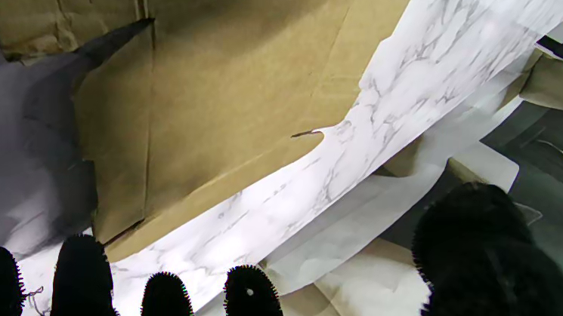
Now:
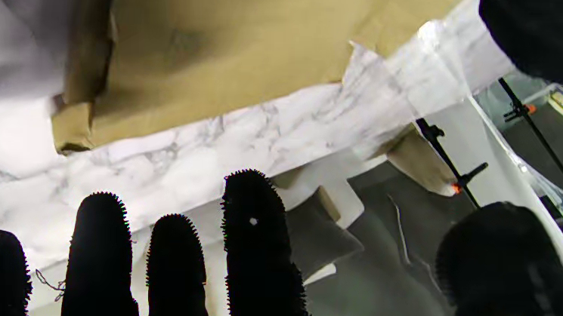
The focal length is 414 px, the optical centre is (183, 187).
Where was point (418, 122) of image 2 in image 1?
[543, 44]
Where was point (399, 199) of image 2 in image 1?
[560, 142]
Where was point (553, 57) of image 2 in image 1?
out of view
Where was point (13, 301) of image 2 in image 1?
on the gripper
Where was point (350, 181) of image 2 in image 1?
[485, 141]
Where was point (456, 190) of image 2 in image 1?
out of view
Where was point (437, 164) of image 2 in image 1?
out of view
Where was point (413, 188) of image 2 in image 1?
out of view
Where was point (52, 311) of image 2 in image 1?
out of view
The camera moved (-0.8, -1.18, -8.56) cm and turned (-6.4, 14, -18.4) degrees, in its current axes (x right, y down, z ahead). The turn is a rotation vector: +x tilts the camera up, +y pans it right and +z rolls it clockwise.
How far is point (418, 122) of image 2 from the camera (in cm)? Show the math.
In image 1: (543, 44)
Lens distortion: too large to triangulate
Depth by eye ≈ 112.0 cm
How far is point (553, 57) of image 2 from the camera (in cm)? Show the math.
In image 1: out of view, so can't triangulate
Depth by eye ≈ 15.4 cm
